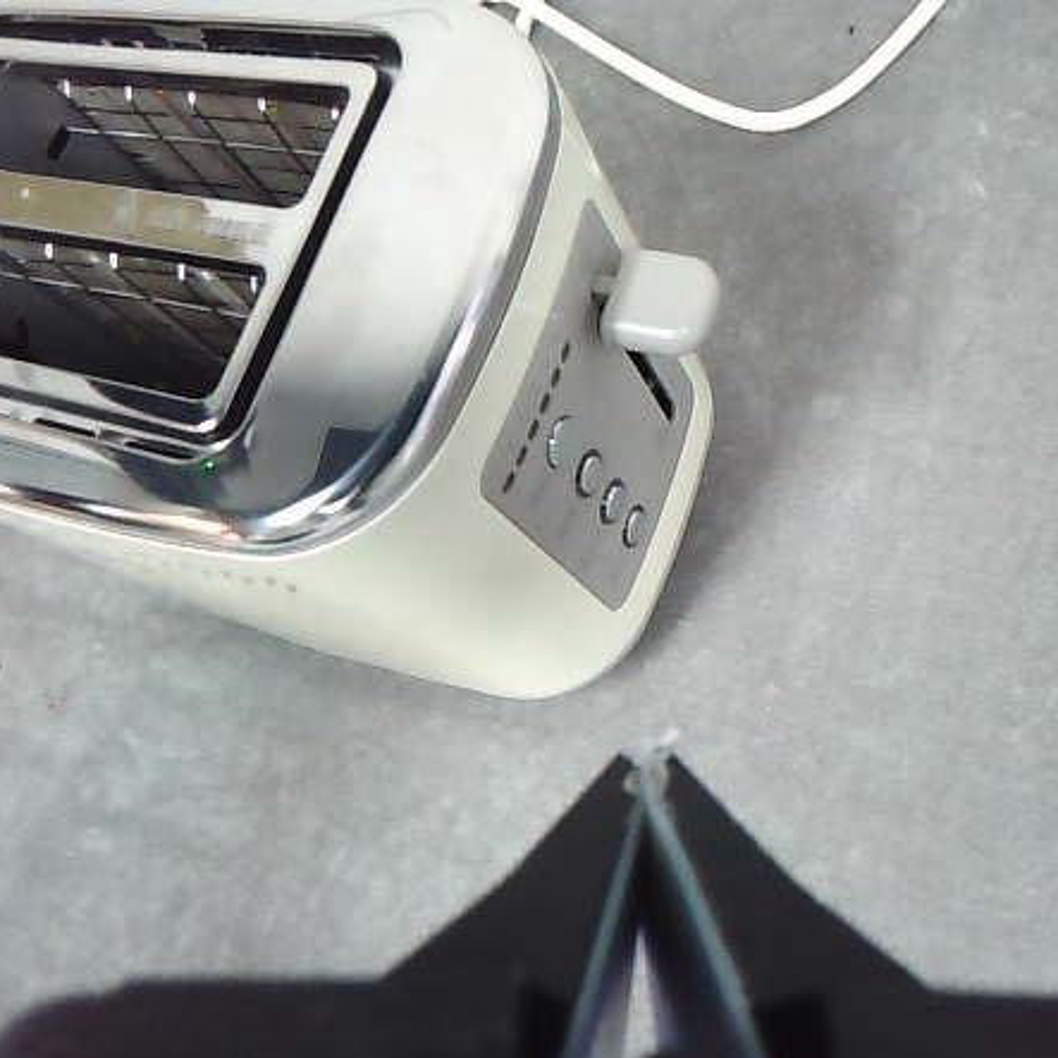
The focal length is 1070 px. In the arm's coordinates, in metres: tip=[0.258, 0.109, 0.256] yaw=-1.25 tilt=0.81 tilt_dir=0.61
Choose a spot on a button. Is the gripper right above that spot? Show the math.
Button: pixel (614, 502)
Spot straight below the gripper: (877, 957)
Error right in the image ≈ -0.061 m
Error up in the image ≈ 0.126 m
Image right, in the arm's axes = (cos(yaw), sin(yaw)) = (cos(-1.25), sin(-1.25)) = (0.315, -0.949)
Image up, in the arm's axes = (-sin(yaw), cos(yaw)) = (0.949, 0.315)
Move = error right * image right + error up * image up = -0.061 * (0.315, -0.949) + 0.126 * (0.949, 0.315) = (0.100, 0.098) m
New position = tip + move = (0.258, 0.109) + (0.100, 0.098) = (0.358, 0.207) m
Length of the move = sqrt(0.100^2 + 0.098^2) = 0.140 m
Lined up (within 0.02 m)? 0.140 >= 0.02, so no
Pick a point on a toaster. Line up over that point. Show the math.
Toaster: pixel (139, 228)
Spot straight below the gripper: (877, 957)
Error right in the image ≈ -0.158 m
Error up in the image ≈ 0.167 m
Image right, in the arm's axes = (cos(yaw), sin(yaw)) = (cos(-1.25), sin(-1.25)) = (0.315, -0.949)
Image up, in the arm's axes = (-sin(yaw), cos(yaw)) = (0.949, 0.315)
Move = error right * image right + error up * image up = -0.158 * (0.315, -0.949) + 0.167 * (0.949, 0.315) = (0.109, 0.203) m
New position = tip + move = (0.258, 0.109) + (0.109, 0.203) = (0.367, 0.312) m
Length of the move = sqrt(0.109^2 + 0.203^2) = 0.230 m
Lined up to begin with (within 0.02 m)? 0.230 >= 0.02, so no
